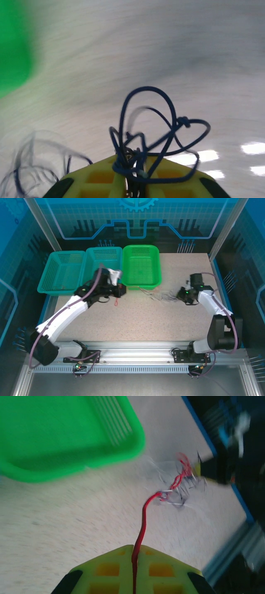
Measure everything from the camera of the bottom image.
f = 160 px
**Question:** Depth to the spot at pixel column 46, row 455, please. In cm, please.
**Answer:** 31 centimeters.

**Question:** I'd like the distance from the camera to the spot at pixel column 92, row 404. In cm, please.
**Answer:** 39 centimeters.

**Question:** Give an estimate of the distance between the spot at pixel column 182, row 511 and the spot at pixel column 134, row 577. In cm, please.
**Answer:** 41 centimeters.

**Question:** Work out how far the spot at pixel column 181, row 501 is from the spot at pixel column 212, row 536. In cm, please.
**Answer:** 15 centimeters.

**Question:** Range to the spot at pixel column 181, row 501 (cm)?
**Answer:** 46 centimeters.

